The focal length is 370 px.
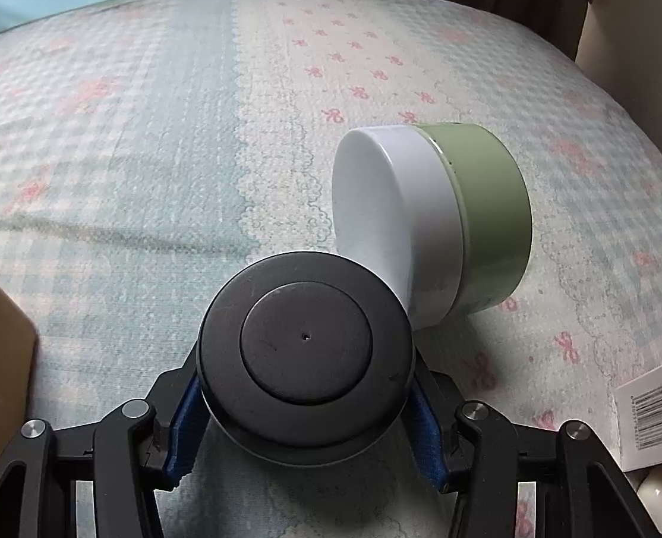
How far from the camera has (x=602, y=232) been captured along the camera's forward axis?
17.4cm

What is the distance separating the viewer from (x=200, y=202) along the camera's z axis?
0.493 feet

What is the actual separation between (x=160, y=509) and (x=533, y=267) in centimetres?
17.6

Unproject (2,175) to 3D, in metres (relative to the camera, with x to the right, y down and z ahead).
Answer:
(-0.192, -0.052, 0.145)

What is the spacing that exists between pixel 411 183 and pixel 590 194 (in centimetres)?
19.2

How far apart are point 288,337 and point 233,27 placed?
1.041 ft

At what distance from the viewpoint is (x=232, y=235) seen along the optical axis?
0.470ft

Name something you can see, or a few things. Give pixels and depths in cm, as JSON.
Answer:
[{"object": "black-lidded jar", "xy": [305, 355], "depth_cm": 7.0}]

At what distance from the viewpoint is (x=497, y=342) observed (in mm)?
129

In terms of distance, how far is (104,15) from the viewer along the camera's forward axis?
0.298 meters

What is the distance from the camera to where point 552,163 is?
205 millimetres

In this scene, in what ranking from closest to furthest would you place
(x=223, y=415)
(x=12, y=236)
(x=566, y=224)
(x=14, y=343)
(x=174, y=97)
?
(x=223, y=415), (x=14, y=343), (x=12, y=236), (x=566, y=224), (x=174, y=97)

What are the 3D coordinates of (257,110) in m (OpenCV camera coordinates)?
(-0.042, -0.091, 0.194)

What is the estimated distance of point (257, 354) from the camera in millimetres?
70

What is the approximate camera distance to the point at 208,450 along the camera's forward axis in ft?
0.329

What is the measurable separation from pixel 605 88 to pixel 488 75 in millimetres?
492

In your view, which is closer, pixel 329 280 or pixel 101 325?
pixel 329 280

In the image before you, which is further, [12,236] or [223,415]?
[12,236]
